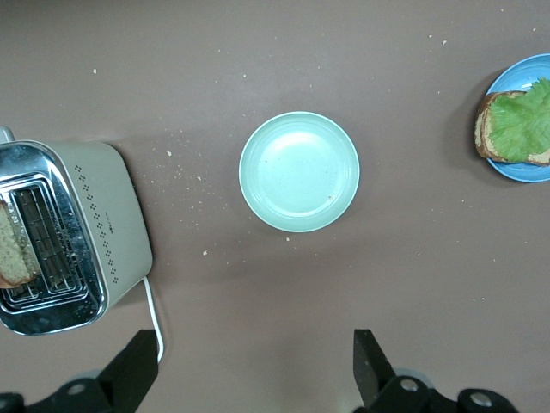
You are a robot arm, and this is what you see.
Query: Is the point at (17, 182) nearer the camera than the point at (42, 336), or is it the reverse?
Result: The point at (17, 182)
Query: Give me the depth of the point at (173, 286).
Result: 0.612 metres
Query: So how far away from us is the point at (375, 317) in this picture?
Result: 0.616 metres
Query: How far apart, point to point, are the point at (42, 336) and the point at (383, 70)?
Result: 0.788 metres
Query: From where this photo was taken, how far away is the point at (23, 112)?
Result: 0.557 metres
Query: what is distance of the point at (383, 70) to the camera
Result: 0.535 metres
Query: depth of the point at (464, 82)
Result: 0.536 metres
